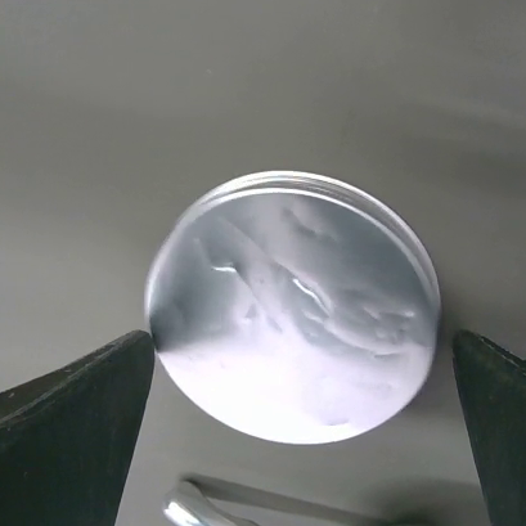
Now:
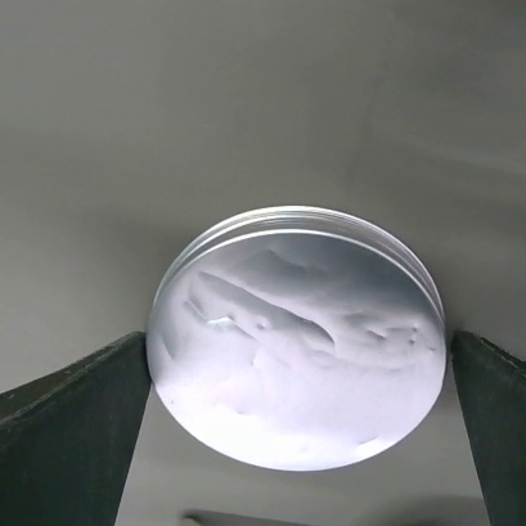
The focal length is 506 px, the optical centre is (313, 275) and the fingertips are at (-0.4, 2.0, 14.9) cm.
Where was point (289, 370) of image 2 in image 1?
[281, 335]
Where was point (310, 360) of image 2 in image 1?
[302, 329]
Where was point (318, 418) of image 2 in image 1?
[305, 392]
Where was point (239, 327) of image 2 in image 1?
[241, 279]
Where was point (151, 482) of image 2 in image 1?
[152, 441]
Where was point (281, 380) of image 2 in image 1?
[272, 343]
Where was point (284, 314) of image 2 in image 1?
[284, 275]
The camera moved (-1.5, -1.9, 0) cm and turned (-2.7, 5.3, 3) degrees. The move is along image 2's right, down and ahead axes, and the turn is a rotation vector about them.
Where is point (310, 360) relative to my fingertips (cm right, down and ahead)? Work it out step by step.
Match in image 1: (302, 329)
Lens distortion: small
Corrected for the turn = (302, 329) rotated by (2.7, -5.3, -3) degrees = (257, 307)
Shift in x = 257 − 310 = -53 px
Pixels from centre = 257 − 313 = -56 px
Depth = (focal length × move right − pixels from centre × move ahead) ÷ shift = (506 × (-1.5) − (-56) × 0) ÷ (-53) = (-759 − 0) ÷ (-53) = -759 ÷ (-53) = 14.3 cm
Right of the camera = (x − centre x) × depth ÷ focal length = (310 − 313) × 14.3 ÷ 506 = -0.1 cm
Down from the camera = (y − centre y) × depth ÷ focal length = (360 − 275) × 14.3 ÷ 506 = 2.4 cm
From the fingertips = (right, down, depth) − fingertips = (-0.1, 2.4, 14.3) − (-0.4, 2.0, 14.9) = (0.3, 0.4, -0.6) cm
Between the fingers? yes
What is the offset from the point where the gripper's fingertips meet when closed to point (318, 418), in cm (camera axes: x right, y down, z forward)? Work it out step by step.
Match in image 1: (305, 392)
Lens distortion: small
Corrected for the turn = (305, 392) rotated by (2.7, -5.3, -3) degrees = (264, 369)
Shift in x = 264 − 318 = -54 px
Pixels from centre = 264 − 313 = -49 px
Depth = (focal length × move right − pixels from centre × move ahead) ÷ shift = (506 × (-1.5) − (-49) × 0) ÷ (-54) = (-759 − 0) ÷ (-54) = -759 ÷ (-54) = 14.1 cm
Right of the camera = (x − centre x) × depth ÷ focal length = (318 − 313) × 14.1 ÷ 506 = 0.1 cm
Down from the camera = (y − centre y) × depth ÷ focal length = (418 − 275) × 14.1 ÷ 506 = 4.0 cm
From the fingertips = (right, down, depth) − fingertips = (0.1, 4.0, 14.1) − (-0.4, 2.0, 14.9) = (0.5, 2.0, -0.8) cm
Between the fingers? yes
